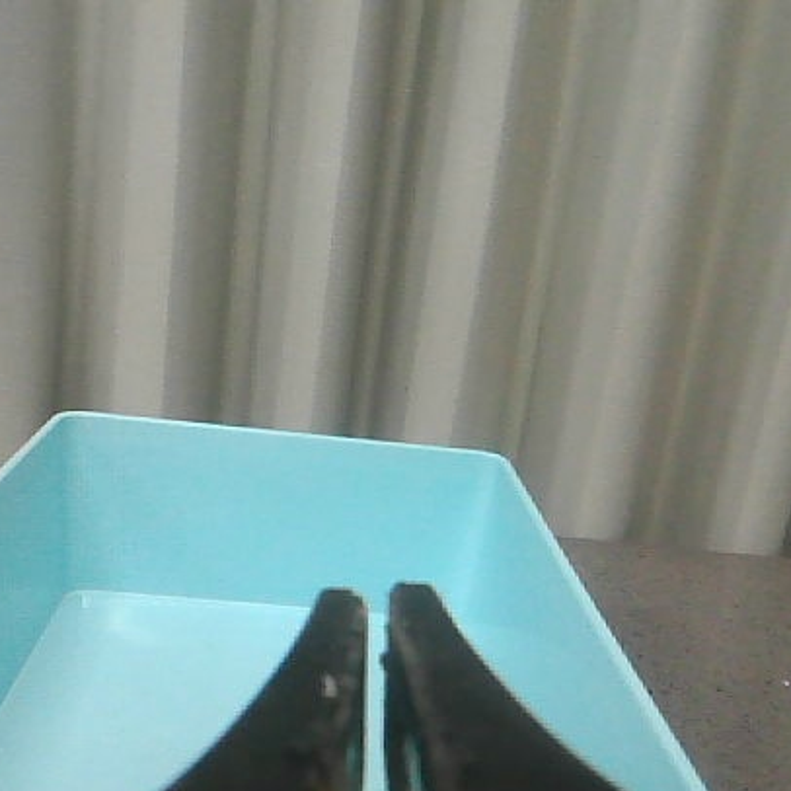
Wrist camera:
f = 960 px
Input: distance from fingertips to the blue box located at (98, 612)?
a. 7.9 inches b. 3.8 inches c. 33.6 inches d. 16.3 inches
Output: d
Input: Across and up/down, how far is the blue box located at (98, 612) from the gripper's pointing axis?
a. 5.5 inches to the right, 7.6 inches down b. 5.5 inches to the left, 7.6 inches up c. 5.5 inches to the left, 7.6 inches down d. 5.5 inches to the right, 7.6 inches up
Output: c
